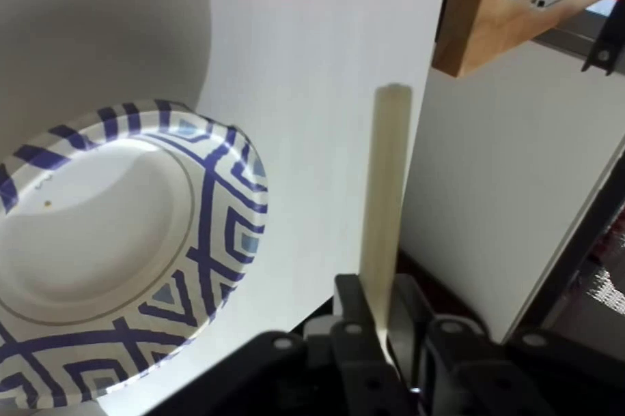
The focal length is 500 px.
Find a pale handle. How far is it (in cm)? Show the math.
Position in the image: (387, 184)
Edges: (363, 215), (401, 219)
Span in the image = √((401 − 363)² + (219 − 215)²) = 38 px
Physical span ≈ 1.1 cm
Distance = focal length × physical span / span in the image = 500 × 1.1 / 38 = 14.5 cm
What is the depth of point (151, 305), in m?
0.270
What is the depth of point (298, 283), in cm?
39.8
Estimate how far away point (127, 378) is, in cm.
25.5
